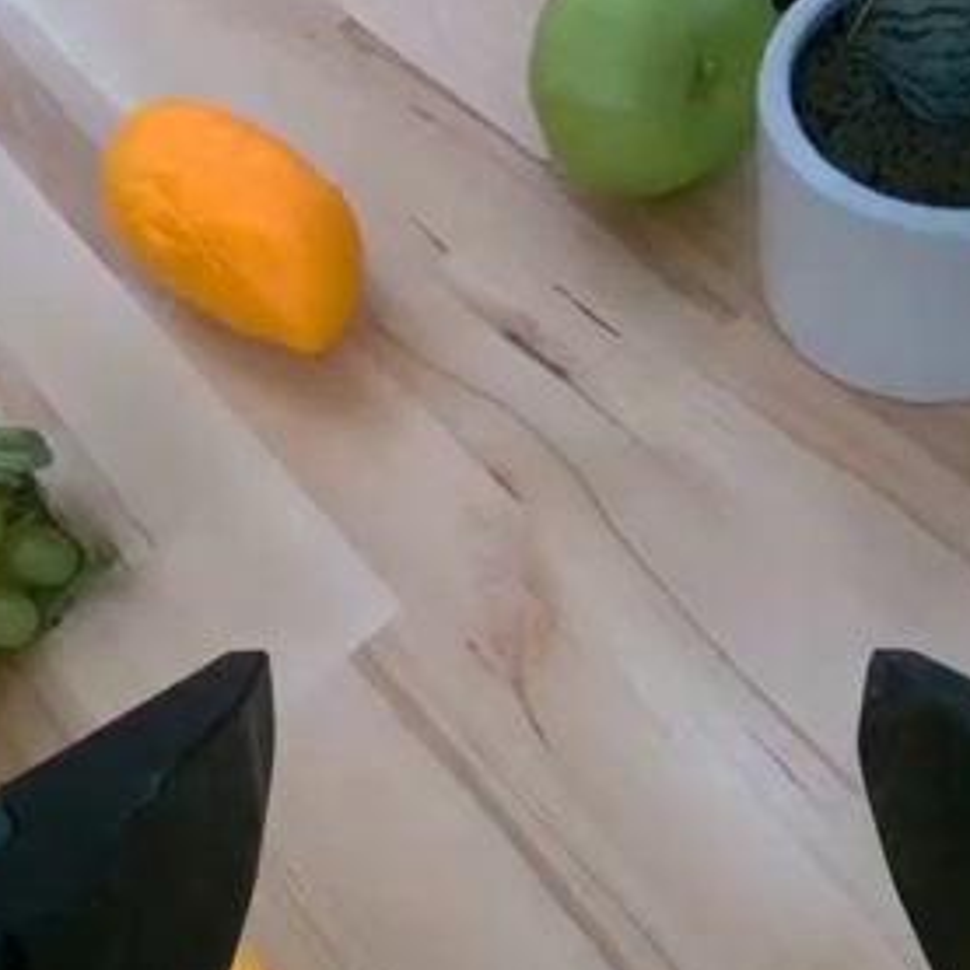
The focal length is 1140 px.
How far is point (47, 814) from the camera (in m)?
0.071
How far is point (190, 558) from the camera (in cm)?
34.0
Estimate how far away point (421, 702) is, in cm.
30.3
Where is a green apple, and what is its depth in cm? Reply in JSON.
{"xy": [653, 26], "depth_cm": 30.8}
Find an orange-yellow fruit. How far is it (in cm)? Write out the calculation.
Pixel: (232, 222)
Edges: (190, 301), (279, 142)
Size in the image = sqrt((279 - 190)**2 + (301 - 142)**2) = 182 px
Real size ~ 5.4 cm
Depth = focal length * real size / size in the image = 1140 * 5.4 / 182 = 33.8 cm
